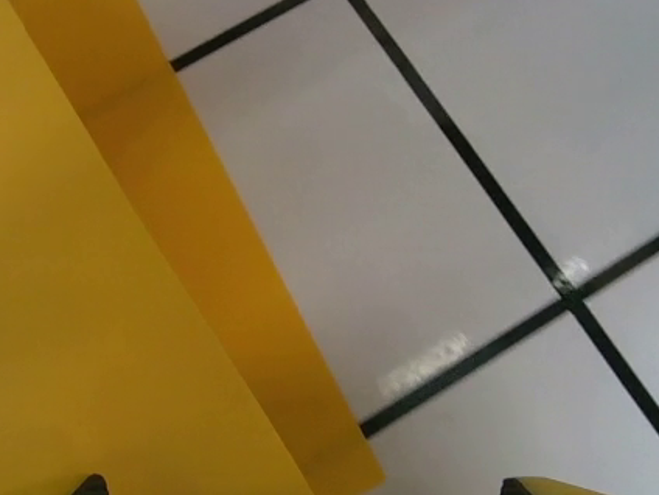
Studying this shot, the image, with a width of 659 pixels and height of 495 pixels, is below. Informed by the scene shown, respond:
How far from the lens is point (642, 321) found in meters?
0.142

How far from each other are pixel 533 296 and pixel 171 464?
0.291ft

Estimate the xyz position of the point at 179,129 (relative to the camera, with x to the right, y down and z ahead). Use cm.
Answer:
(-3.7, -2.9, 15.2)

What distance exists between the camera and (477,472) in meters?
0.132

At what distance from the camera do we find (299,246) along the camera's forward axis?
0.145 metres

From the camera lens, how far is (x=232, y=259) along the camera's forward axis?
0.471ft

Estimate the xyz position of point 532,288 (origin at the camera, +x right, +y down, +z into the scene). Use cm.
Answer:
(4.6, 1.0, 14.3)

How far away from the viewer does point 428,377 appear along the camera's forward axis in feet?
0.450

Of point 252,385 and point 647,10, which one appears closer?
point 252,385

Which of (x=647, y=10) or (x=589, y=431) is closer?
(x=589, y=431)

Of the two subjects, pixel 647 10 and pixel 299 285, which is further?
pixel 647 10

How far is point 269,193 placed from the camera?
14.8 cm

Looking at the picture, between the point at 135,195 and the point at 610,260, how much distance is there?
113 mm

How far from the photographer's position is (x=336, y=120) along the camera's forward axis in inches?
6.04

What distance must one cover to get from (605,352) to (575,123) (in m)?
0.056

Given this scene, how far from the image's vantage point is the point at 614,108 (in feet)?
0.511

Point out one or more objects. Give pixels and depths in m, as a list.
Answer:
- table (610, 91): 0.157 m

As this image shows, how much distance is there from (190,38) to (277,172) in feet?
0.142
